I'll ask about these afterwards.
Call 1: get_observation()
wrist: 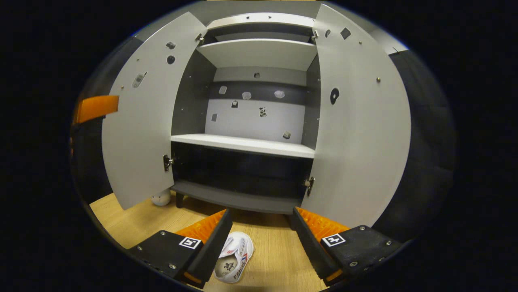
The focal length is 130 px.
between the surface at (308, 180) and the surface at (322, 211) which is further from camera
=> The surface at (308, 180)
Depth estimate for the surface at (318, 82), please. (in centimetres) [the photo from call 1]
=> Roughly 34.7 cm
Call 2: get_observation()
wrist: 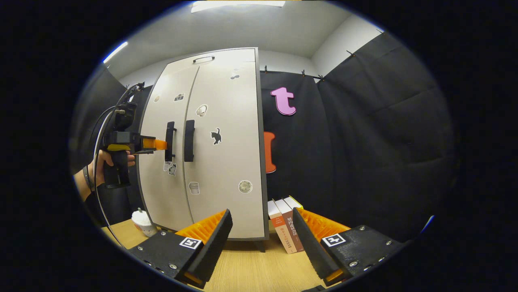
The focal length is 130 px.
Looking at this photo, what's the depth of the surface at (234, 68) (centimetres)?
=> Roughly 42.8 cm
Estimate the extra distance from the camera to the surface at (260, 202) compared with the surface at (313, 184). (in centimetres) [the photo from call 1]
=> Roughly 6.2 cm
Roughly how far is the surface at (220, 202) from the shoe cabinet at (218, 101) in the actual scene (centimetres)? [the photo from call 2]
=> Roughly 37.4 cm
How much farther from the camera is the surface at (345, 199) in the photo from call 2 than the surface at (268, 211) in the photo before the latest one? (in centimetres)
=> 31.9 cm
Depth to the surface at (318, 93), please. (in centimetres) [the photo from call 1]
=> Roughly 35.0 cm
